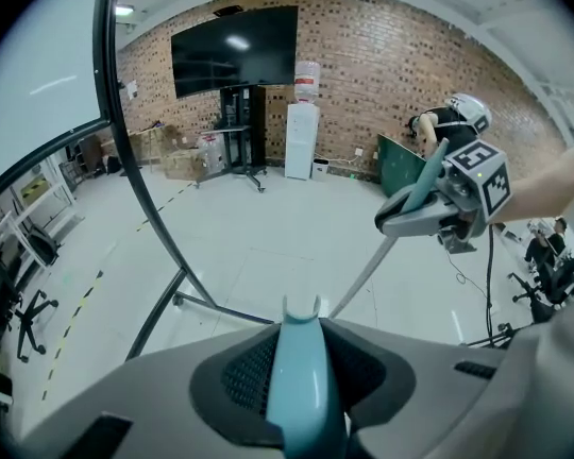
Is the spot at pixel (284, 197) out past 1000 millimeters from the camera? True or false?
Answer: True
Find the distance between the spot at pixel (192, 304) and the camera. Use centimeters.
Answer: Approx. 73.1 centimeters
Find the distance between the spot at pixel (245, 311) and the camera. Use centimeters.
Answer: Approx. 72.6 centimeters
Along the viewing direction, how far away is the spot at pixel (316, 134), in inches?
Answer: Approx. 66.9 inches
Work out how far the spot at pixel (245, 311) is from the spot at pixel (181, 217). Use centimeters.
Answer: Approx. 105.4 centimeters
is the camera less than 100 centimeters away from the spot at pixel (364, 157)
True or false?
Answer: False
